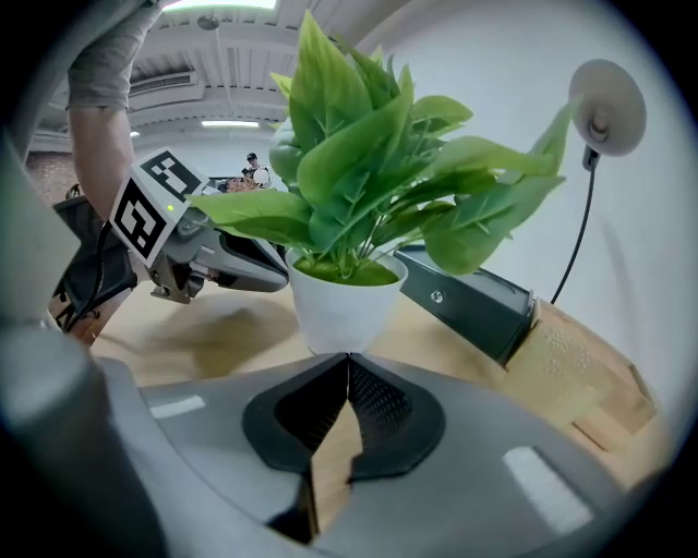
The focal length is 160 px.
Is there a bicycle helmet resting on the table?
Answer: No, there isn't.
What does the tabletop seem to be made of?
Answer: Light-coloured wood
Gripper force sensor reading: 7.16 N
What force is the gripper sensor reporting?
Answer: The gripper force sensor is reporting 7.16 N.
Camera-to-smooth white pot at x=340, y=310 range (inches)?
Answer: Approx. 4.9 inches
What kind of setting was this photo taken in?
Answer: It was taken indoors, in a room with a white ceiling and bright overhead lights.
